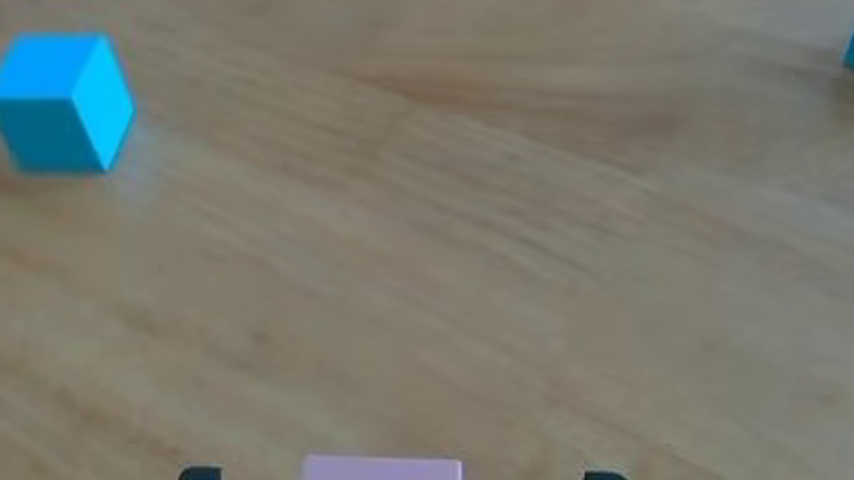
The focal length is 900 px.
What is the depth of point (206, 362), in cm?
22.6
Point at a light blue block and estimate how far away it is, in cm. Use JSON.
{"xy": [60, 101], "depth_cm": 25.6}
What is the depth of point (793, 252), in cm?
22.4
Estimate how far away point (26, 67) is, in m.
0.267
